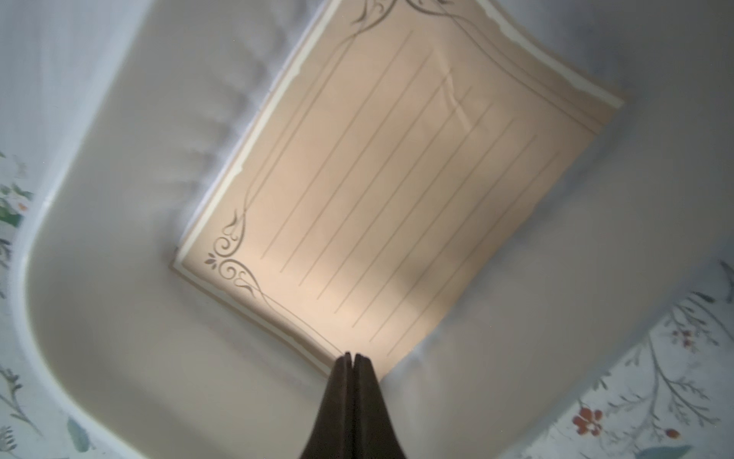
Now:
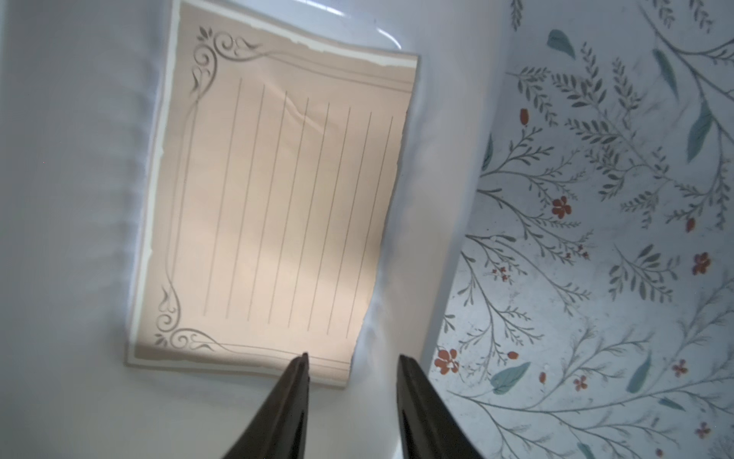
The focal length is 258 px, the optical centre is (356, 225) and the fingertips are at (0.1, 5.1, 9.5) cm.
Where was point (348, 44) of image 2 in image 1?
[544, 46]
